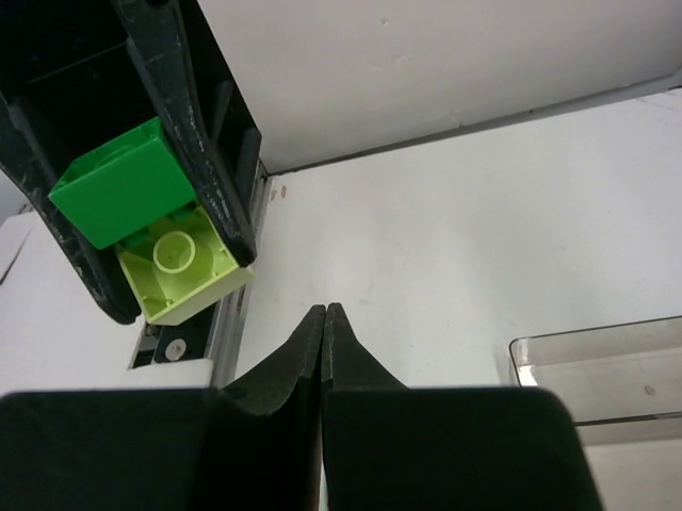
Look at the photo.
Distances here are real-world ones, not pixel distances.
Judging from the image, how far is the point at (664, 66) from the point at (158, 73)?
=> about 84.0 centimetres
Guess how far the point at (409, 103) is from the lens.
=> about 71.5 centimetres
which one closer to camera, the point at (158, 73) or the point at (568, 207)?
=> the point at (158, 73)
From the camera, how far is the point at (439, 250)?
=> about 53.2 centimetres
Is the point at (396, 250) less than 40 centimetres from the camera?
=> no
